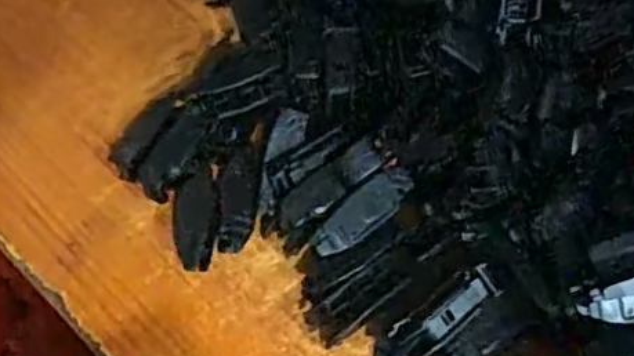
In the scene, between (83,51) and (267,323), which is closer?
(267,323)

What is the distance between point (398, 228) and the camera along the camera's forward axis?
1.058ft

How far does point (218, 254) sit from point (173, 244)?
23 mm

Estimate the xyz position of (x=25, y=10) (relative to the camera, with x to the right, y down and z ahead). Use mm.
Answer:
(-159, -92, 420)

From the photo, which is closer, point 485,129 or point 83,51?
point 485,129

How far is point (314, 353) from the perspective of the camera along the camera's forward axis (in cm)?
32.2

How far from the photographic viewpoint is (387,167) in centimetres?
32.4

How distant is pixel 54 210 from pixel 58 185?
1.3 cm

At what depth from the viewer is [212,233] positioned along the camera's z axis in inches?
13.68

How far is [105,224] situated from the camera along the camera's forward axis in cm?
35.9

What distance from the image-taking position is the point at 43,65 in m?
0.40

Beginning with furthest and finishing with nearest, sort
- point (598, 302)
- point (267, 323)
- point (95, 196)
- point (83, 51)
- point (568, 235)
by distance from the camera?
point (83, 51) → point (95, 196) → point (267, 323) → point (568, 235) → point (598, 302)

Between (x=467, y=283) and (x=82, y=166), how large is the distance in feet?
0.63

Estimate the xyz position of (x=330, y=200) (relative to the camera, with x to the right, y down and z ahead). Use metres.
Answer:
(0.006, 0.010, 0.325)

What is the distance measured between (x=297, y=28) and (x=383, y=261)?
132 mm

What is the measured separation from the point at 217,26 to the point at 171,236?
4.90 inches

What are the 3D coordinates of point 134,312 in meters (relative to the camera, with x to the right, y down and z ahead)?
(-0.079, 0.058, 0.332)

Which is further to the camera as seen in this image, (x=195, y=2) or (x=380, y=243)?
(x=195, y=2)

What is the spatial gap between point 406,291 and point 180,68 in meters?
0.17

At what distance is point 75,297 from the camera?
0.34m

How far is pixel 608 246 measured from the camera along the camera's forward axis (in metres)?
0.29

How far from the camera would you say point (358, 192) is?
0.32m

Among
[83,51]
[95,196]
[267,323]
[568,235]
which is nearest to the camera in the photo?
[568,235]
